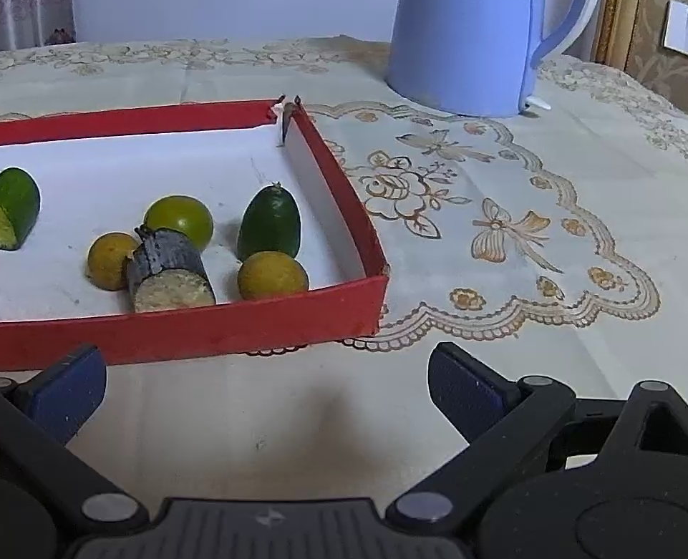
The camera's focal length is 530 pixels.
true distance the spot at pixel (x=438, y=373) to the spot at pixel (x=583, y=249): 23 cm
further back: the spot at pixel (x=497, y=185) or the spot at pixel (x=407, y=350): The spot at pixel (x=497, y=185)
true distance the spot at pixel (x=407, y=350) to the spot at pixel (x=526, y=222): 15 cm
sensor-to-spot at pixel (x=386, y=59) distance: 58 cm
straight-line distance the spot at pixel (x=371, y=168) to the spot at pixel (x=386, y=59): 29 cm
